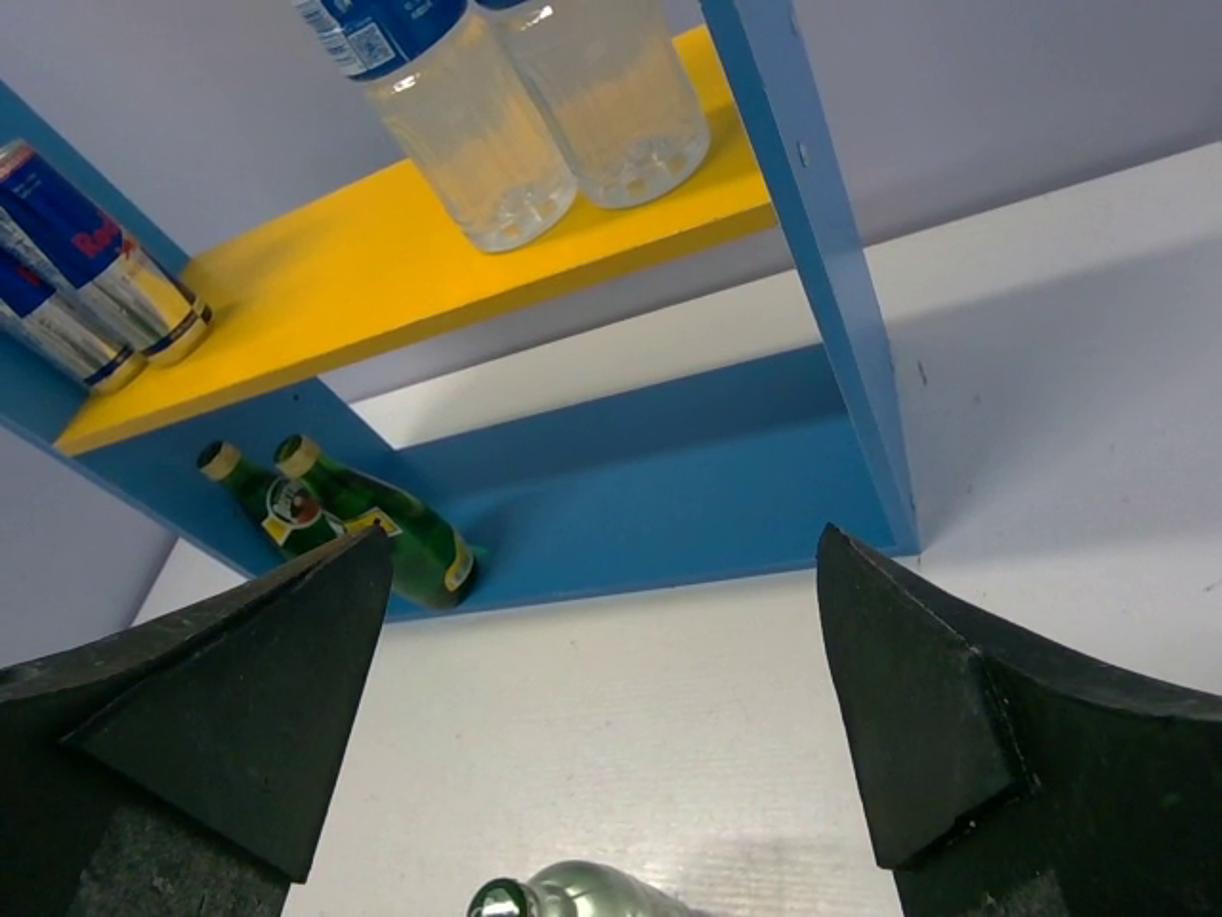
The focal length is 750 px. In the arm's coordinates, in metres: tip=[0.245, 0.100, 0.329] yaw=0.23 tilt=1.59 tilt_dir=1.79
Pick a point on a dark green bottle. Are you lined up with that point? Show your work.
Dark green bottle: at (434, 562)
Going straight down, the gripper lands at: (913, 876)
Offset right in the picture ≈ -0.289 m
Offset up in the picture ≈ 0.227 m
Picture right, in the arm's axes = (cos(yaw), sin(yaw)) = (cos(0.23), sin(0.23)) = (0.974, 0.228)
Picture up, in the arm's axes = (-sin(yaw), cos(yaw)) = (-0.228, 0.974)
Move = offset right × picture right + offset up × picture up = -0.289 × (0.974, 0.228) + 0.227 × (-0.228, 0.974) = (-0.333, 0.155) m
New position = tip + move = (0.245, 0.100) + (-0.333, 0.155) = (-0.088, 0.255) m
Distance to move = √((-0.333)² + 0.155²) = 0.367 m
Lined up (within 0.02 m)? 0.367 ≥ 0.02, so no
